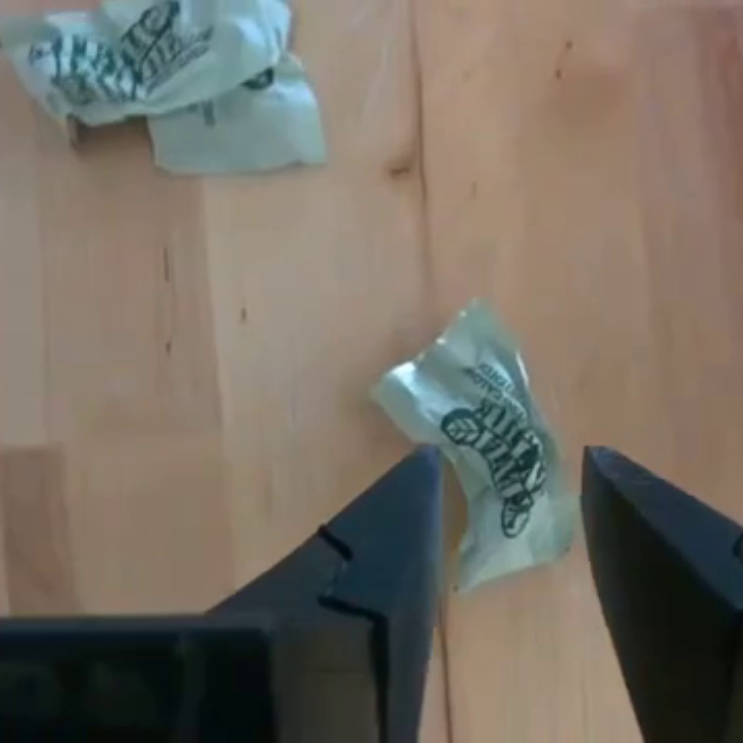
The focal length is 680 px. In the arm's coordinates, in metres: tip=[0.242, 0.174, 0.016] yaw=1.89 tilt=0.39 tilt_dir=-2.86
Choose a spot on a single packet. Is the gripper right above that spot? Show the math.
Single packet: at (477, 432)
Where the gripper would land: (516, 469)
Offset right in the image ≈ -0.008 m
Offset up in the image ≈ 0.008 m
Image right, in the arm's axes = (cos(yaw), sin(yaw)) = (cos(1.89), sin(1.89)) = (-0.314, 0.949)
Image up, in the arm's axes = (-sin(yaw), cos(yaw)) = (-0.949, -0.314)
Move = offset right × image right + offset up × image up = -0.008 × (-0.314, 0.949) + 0.008 × (-0.949, -0.314) = (-0.005, -0.010) m
New position = tip + move = (0.242, 0.174) + (-0.005, -0.010) = (0.237, 0.164) m
Distance to move = √((-0.005)² + (-0.010)²) = 0.011 m
Lined up (within 0.02 m)? 0.011 < 0.02, so yes
